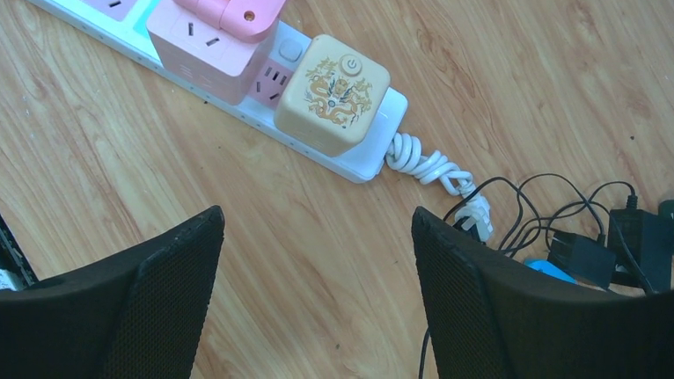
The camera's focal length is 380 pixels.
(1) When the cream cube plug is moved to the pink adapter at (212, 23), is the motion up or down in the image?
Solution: Up
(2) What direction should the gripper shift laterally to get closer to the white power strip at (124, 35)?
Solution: Left
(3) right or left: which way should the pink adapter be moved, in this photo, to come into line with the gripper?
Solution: Right
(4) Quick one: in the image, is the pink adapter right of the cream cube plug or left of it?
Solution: Left
